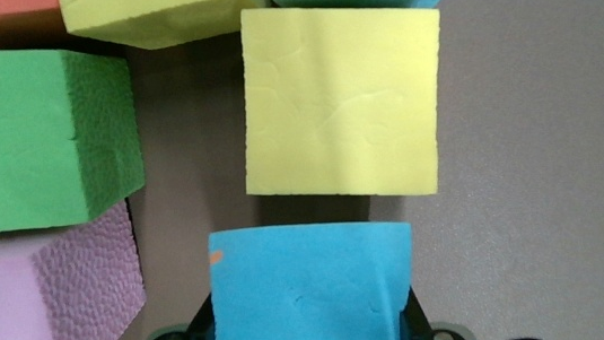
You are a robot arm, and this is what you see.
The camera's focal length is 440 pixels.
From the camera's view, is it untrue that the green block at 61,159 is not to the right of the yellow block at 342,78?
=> No
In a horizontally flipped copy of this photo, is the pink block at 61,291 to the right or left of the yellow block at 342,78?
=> Right
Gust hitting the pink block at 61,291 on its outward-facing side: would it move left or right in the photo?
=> Right
